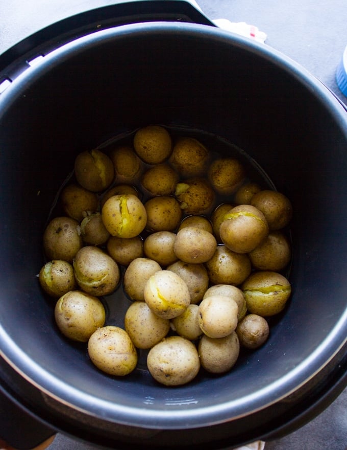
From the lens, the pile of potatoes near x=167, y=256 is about 515 millimetres away.
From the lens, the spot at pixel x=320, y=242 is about 485 millimetres away.
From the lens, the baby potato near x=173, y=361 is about 463 millimetres away.
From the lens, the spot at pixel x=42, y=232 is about 531 millimetres away.
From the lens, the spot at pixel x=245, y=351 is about 501 millimetres away.
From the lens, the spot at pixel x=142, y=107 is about 529 millimetres away.
